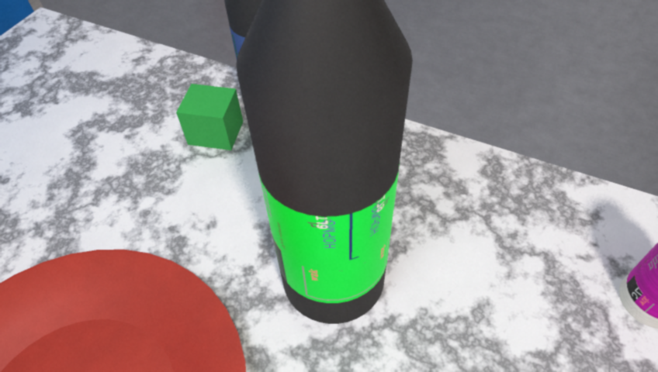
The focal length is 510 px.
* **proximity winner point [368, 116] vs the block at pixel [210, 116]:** point [368, 116]
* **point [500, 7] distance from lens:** 224.5 cm
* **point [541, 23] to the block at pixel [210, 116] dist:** 205.4 cm
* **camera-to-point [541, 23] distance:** 216.4 cm
